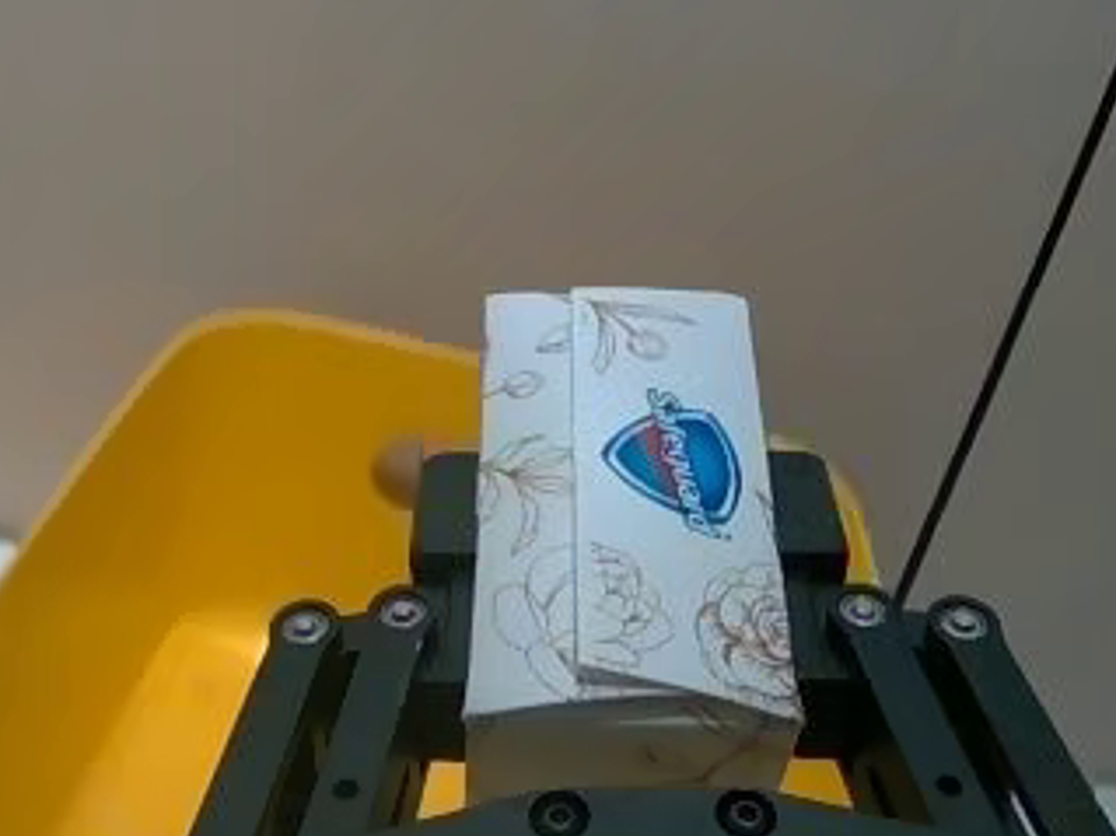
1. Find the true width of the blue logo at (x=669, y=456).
~15 millimetres.
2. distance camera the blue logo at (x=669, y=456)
~159 millimetres.
